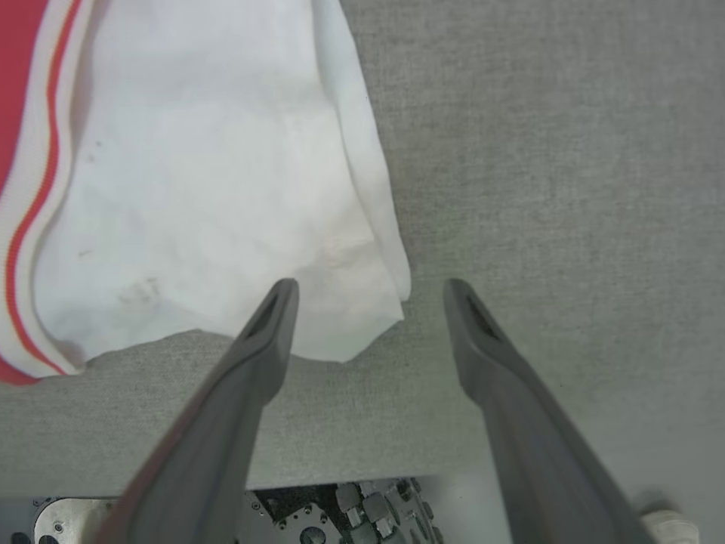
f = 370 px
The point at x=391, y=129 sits 122 millimetres from the camera.
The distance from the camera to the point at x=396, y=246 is 129 millimetres.
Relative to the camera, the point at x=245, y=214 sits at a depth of 124 millimetres.
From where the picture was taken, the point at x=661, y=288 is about 134 millimetres away.
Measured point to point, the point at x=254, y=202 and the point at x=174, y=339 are 59 millimetres apart.
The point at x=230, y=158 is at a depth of 120 millimetres.
